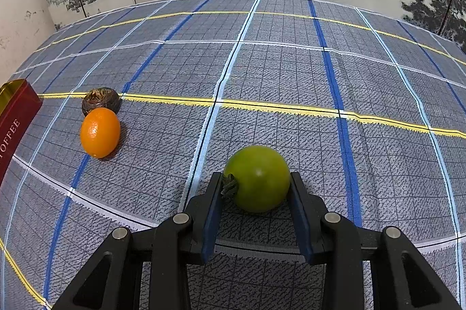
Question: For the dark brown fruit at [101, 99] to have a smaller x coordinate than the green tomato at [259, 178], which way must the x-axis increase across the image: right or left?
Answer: right

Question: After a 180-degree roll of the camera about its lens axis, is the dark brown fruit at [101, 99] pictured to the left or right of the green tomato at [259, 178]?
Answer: right

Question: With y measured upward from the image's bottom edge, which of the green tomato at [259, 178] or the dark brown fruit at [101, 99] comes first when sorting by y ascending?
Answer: the green tomato

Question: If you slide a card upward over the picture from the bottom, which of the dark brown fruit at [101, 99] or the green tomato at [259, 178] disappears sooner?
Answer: the green tomato

